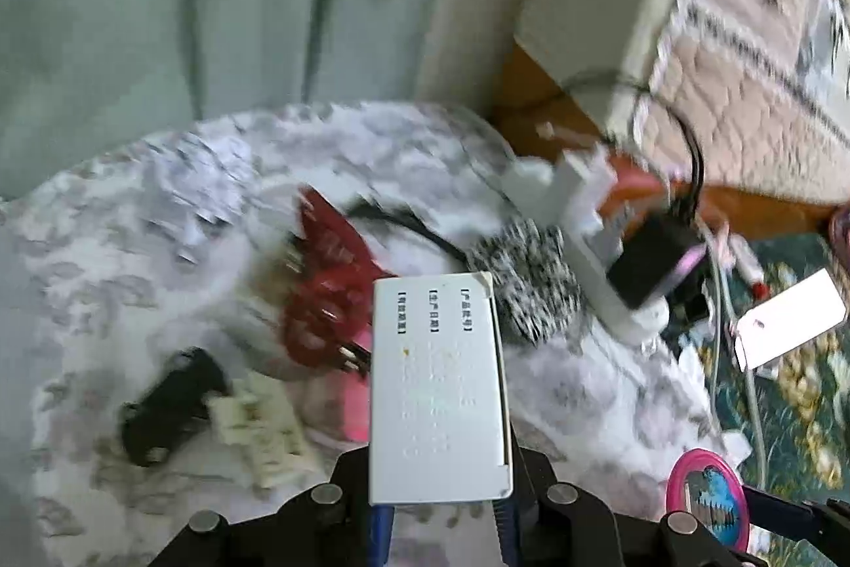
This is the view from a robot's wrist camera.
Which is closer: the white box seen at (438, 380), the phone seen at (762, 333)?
Going with the white box.
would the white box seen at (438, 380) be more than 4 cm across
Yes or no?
no
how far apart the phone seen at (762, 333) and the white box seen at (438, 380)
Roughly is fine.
approx 0.50 m
